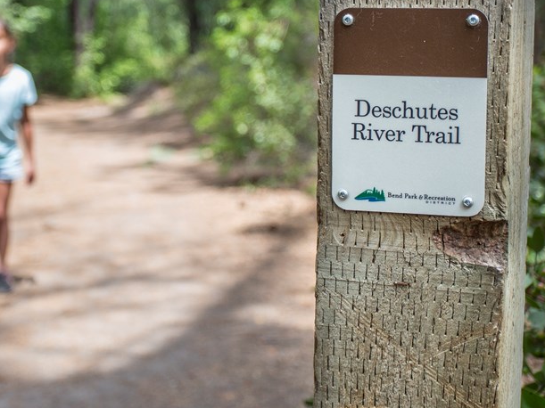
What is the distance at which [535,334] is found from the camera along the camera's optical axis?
2658 mm

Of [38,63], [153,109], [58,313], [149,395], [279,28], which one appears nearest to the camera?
[149,395]

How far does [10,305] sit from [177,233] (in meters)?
2.39

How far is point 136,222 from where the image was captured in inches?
347

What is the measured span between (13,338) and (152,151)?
909 centimetres

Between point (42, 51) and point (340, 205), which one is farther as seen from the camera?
point (42, 51)

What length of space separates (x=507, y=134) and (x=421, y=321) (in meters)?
0.36

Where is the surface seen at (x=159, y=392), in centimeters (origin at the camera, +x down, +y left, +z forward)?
(89, 54, 475)

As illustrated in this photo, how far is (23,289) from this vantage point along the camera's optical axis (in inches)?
254

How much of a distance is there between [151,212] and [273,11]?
104 inches

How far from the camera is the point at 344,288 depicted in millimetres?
1808

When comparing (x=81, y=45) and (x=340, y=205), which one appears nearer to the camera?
(x=340, y=205)

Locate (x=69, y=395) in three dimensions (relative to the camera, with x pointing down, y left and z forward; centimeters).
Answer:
(90, 95, 467)

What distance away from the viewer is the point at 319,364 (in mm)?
1856

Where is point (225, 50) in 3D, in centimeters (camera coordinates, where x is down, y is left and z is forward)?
(-174, 53, 1109)

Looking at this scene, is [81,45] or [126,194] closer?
[126,194]

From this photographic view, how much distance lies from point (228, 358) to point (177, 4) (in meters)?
29.0

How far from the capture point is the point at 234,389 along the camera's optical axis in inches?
188

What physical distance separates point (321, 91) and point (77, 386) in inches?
133

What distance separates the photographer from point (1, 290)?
631cm

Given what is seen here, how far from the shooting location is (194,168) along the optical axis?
12315 mm

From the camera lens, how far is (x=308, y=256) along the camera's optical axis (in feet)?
24.4

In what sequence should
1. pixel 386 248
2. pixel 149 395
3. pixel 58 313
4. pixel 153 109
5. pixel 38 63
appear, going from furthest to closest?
pixel 38 63 > pixel 153 109 > pixel 58 313 > pixel 149 395 > pixel 386 248
